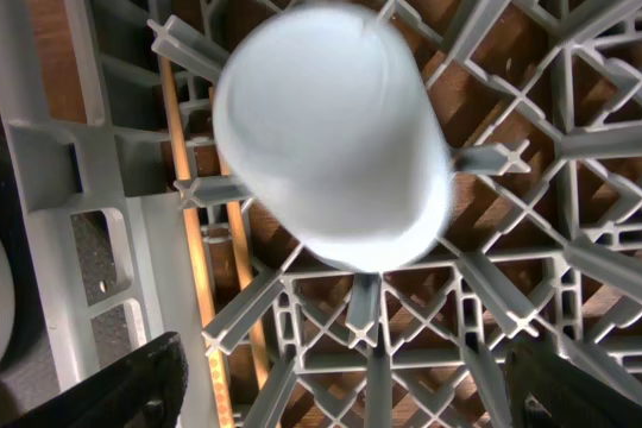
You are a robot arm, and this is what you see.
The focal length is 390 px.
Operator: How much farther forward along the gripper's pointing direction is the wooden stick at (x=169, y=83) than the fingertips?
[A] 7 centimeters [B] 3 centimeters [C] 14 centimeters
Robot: [C] 14 centimeters
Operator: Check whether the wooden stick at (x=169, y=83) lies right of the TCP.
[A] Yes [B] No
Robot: [B] No
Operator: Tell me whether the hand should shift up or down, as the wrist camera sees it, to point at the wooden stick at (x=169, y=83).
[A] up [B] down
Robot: [A] up
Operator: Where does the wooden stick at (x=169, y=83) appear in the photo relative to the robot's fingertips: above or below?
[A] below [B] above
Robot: [B] above
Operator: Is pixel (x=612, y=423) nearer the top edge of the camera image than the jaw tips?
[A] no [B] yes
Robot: [A] no
